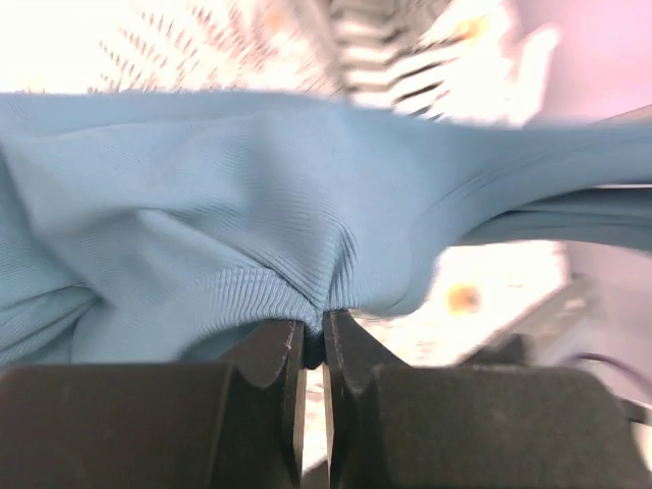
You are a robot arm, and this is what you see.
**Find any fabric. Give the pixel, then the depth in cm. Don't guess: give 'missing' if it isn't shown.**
(255, 213), 15.6 cm

